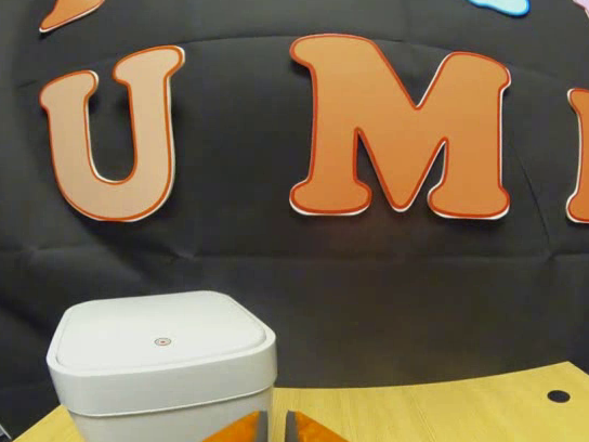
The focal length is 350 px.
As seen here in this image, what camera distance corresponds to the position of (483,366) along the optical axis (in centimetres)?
60.5

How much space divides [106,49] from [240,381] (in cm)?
64.5

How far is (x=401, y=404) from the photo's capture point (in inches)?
22.21

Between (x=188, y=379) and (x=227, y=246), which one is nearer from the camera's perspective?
(x=188, y=379)

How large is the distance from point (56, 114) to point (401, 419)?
90.7cm

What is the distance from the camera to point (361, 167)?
0.508 meters

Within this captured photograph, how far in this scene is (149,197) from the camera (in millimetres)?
520

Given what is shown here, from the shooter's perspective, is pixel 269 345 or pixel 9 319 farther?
pixel 9 319

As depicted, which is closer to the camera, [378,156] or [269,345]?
[269,345]

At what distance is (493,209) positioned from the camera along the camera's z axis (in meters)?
0.515

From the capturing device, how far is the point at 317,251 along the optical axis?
541mm

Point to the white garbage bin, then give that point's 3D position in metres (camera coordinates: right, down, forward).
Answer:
(165, 373), at (-0.104, 0.139, 0.242)

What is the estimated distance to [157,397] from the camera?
9.35 inches

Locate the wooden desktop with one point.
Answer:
(444,428)

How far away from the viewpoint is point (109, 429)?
218 mm

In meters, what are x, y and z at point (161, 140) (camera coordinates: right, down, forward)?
(-0.201, -0.145, 0.496)

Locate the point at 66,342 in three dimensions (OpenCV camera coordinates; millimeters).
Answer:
(-213, 125, 255)

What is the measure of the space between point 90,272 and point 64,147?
27.1 cm

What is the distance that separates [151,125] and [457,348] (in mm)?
718
